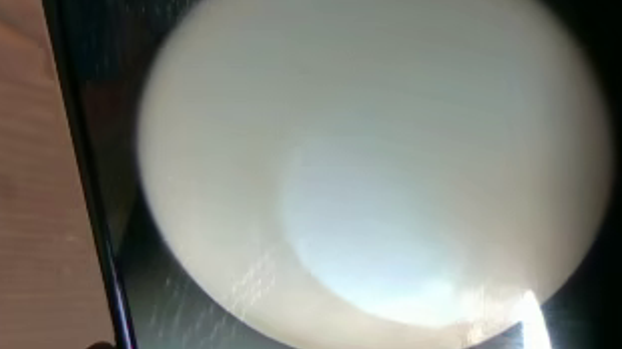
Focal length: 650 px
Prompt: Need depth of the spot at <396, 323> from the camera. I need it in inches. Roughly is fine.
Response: About 3in.

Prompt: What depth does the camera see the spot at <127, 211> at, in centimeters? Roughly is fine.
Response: Approximately 8cm.

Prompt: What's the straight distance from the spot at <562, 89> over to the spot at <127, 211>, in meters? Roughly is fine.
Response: Around 0.05m, point to point.

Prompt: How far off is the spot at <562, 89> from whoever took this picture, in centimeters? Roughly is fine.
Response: Maybe 7cm.

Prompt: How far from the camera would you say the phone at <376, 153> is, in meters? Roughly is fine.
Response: It's 0.08m away.

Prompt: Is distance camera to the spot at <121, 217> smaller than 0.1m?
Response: Yes

